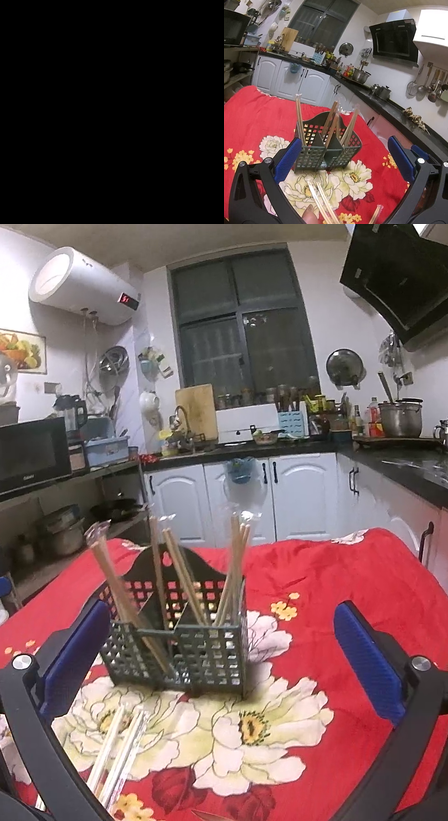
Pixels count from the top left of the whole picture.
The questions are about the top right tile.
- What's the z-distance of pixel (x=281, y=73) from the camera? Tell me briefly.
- That's 138.3 centimetres.
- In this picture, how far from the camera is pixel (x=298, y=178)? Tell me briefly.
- 21.9 centimetres, roughly.
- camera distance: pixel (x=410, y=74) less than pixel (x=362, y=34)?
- Yes.
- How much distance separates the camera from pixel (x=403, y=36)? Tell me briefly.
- 81.8 centimetres from the camera.
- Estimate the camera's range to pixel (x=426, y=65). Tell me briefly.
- Approximately 76.8 centimetres.
